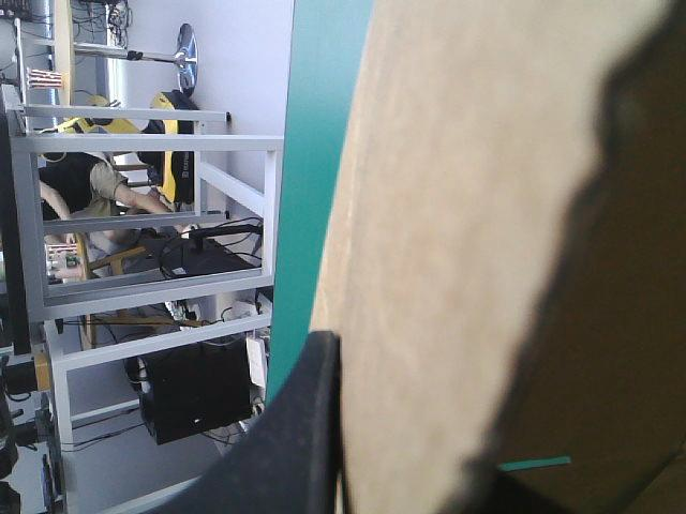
Tell me the distance from the viewpoint to the spot at (272,124). [m] ~1.95 meters
Tell me the distance from the viewpoint to the spot at (215,236). [m] ~2.04 meters
Tell me the distance from the viewpoint to the spot at (262,60). [m] ~1.97 meters
Tell me the distance from the viewpoint to the spot at (343,398). [m] ~0.09 meters
Tell me the distance from the viewpoint to the spot at (227,398). [m] ~1.98 meters
